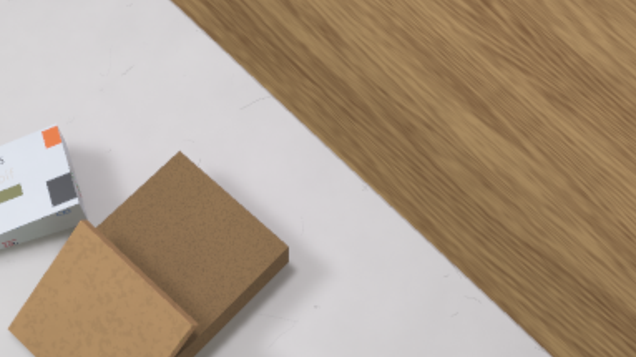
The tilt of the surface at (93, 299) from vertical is 59 deg.
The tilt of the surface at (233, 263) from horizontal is 0 deg.
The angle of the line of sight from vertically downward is 25 deg.
